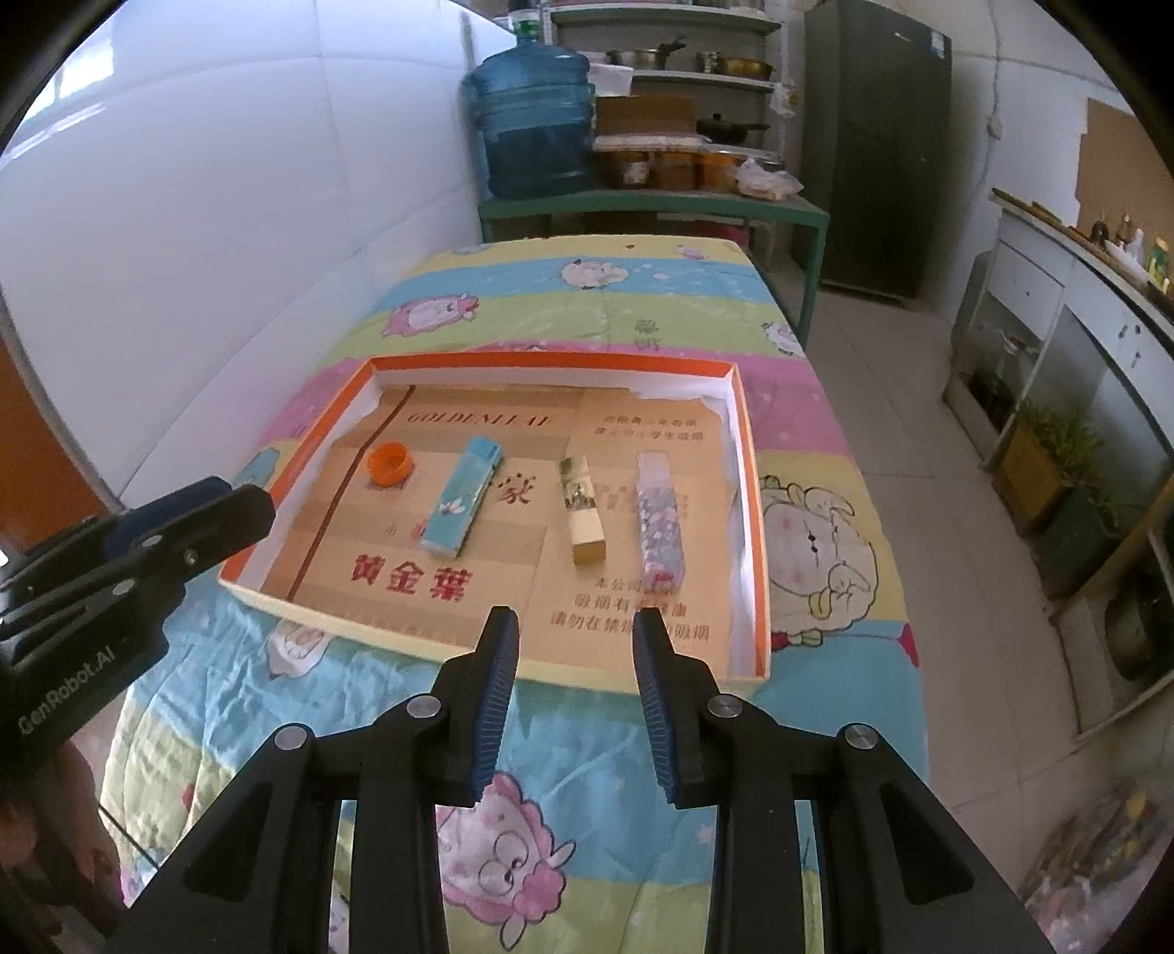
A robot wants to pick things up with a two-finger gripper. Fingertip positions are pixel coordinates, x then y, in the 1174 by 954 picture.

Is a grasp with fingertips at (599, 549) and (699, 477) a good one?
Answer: No

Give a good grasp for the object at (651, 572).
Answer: [[618, 528], [690, 524]]

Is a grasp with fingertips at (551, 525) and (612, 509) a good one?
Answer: Yes

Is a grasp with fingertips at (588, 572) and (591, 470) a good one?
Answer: Yes

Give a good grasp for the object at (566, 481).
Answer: [[547, 521], [614, 511]]

